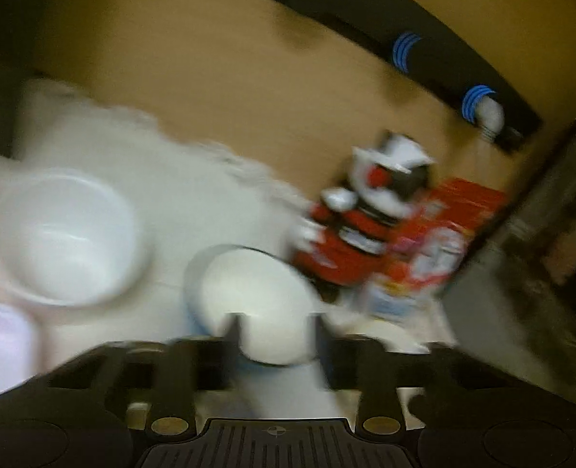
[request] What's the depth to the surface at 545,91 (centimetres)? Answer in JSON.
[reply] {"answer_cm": 41.8}
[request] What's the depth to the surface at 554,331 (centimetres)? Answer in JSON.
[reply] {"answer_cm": 38.3}
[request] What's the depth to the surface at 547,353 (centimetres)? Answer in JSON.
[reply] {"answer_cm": 37.7}
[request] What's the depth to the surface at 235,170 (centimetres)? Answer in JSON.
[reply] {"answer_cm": 45.2}
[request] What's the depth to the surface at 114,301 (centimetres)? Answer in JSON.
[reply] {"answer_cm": 32.7}
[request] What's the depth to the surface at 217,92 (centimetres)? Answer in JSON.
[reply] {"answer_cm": 39.8}
